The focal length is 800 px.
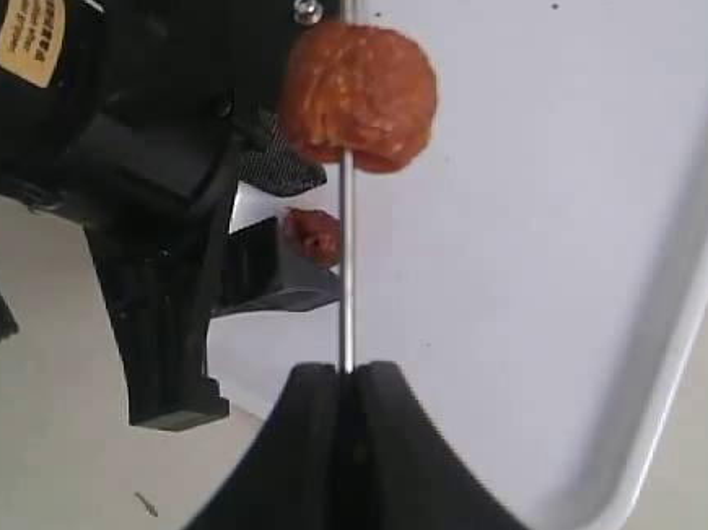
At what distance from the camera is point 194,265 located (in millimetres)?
202

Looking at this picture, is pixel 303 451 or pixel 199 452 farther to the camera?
pixel 199 452

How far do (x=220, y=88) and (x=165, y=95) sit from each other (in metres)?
0.013

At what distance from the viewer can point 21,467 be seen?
1.144 feet

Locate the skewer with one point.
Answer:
[344,282]

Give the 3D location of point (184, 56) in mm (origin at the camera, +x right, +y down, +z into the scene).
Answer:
(-42, -51, 194)

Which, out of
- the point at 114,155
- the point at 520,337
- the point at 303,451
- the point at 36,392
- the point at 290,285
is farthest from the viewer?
the point at 36,392

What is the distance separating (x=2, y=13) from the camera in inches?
6.73

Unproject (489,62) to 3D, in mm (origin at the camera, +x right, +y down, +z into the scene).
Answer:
(54, -81, 318)

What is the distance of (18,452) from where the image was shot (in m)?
0.352

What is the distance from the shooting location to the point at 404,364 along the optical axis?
0.298 metres

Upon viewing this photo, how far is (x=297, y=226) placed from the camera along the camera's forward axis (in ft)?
0.978

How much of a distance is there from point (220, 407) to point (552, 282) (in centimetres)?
13.2

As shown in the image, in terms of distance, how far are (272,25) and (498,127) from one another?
0.465 ft

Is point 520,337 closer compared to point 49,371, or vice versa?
point 520,337

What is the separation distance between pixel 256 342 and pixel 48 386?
103 mm

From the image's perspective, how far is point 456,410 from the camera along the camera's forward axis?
287 millimetres

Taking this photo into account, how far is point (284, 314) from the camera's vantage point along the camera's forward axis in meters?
0.320
